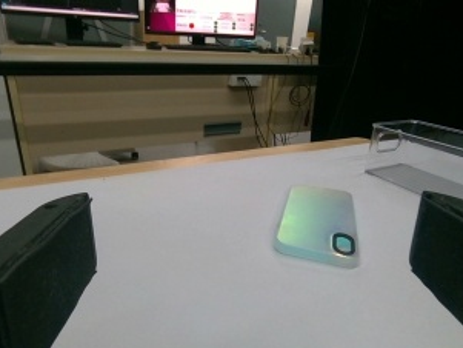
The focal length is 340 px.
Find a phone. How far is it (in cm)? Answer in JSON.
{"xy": [316, 234], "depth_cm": 31.4}
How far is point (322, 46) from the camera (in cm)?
153.8
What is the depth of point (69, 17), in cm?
157.9
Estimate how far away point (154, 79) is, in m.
1.442
